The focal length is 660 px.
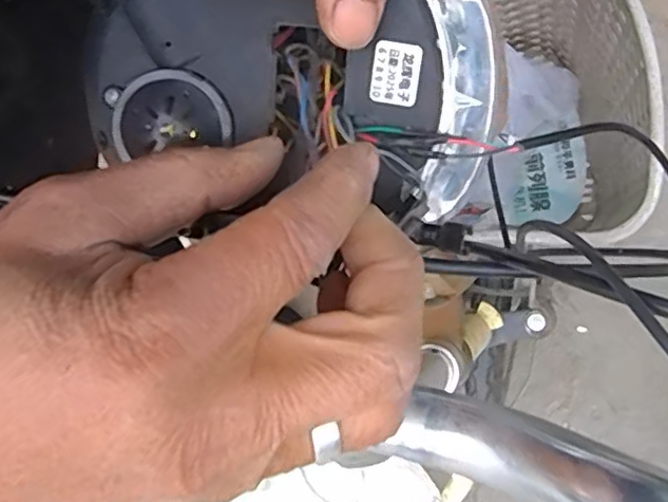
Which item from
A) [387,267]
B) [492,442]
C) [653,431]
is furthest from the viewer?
[653,431]

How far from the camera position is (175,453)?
0.152 m

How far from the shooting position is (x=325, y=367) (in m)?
0.162

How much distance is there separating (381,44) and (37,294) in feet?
0.396

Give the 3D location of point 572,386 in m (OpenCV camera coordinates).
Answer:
(0.431, 0.239, 1.180)

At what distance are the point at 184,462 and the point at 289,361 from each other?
0.097ft

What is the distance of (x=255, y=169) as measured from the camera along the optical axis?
0.197 m

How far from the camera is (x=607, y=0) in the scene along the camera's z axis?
16.65 inches

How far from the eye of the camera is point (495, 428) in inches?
7.93

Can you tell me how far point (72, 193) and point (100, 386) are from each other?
0.186 feet

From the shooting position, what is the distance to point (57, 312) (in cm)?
14.9

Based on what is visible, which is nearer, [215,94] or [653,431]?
[215,94]

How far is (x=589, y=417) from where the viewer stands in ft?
3.871

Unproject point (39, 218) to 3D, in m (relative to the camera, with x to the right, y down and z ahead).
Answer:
(-0.069, -0.009, 0.171)

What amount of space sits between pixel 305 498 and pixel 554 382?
0.553 m

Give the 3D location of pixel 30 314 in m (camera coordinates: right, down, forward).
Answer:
(-0.061, 0.012, 0.150)

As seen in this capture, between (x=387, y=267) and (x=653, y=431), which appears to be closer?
(x=387, y=267)

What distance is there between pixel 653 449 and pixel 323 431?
1143mm

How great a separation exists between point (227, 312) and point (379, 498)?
73.1 cm

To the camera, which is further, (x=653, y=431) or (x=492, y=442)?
(x=653, y=431)

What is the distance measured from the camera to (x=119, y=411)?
0.143m

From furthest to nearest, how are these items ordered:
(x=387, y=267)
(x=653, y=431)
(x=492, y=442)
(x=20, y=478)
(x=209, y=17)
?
(x=653, y=431) > (x=209, y=17) > (x=492, y=442) > (x=387, y=267) > (x=20, y=478)

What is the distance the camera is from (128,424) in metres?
0.145
